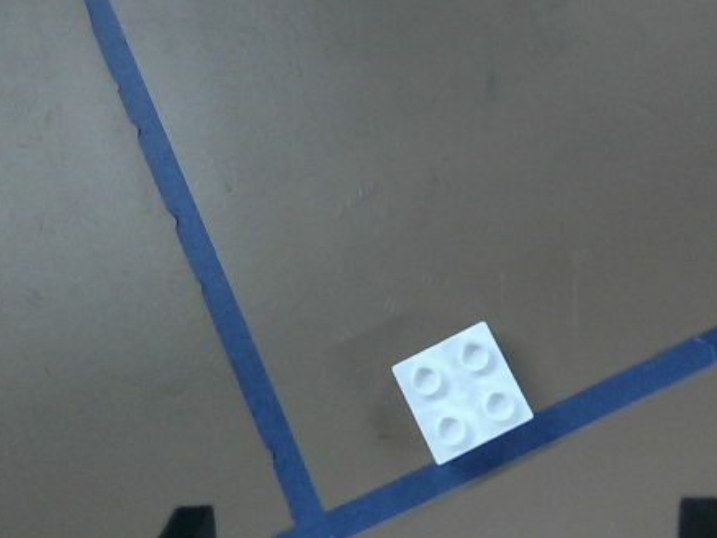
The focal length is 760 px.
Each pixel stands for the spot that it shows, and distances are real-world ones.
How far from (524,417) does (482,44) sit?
12.5 cm

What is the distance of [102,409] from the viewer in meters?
0.26

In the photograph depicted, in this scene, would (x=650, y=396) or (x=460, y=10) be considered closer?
(x=650, y=396)

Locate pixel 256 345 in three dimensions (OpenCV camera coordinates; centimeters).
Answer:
(-3.4, 2.5, 25.4)

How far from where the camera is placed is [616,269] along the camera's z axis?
0.791 feet

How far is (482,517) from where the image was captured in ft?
0.78

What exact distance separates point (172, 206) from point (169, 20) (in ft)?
0.23

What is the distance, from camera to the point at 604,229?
243 mm

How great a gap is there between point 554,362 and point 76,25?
20.7 cm

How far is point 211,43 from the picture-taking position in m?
0.27

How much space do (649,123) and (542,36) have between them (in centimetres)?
4.6

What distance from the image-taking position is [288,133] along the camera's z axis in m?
0.26

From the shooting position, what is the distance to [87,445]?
0.26 metres

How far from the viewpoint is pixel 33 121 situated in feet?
0.91

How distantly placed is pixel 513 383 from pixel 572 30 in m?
0.12

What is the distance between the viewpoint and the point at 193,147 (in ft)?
0.88

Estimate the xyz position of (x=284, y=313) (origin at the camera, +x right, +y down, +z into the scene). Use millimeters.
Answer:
(-25, 15, 254)

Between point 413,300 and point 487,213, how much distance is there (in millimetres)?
38

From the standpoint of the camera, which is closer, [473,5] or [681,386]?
[681,386]

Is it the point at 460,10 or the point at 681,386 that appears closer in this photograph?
the point at 681,386

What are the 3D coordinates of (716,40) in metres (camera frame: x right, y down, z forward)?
(0.118, -0.076, 0.246)
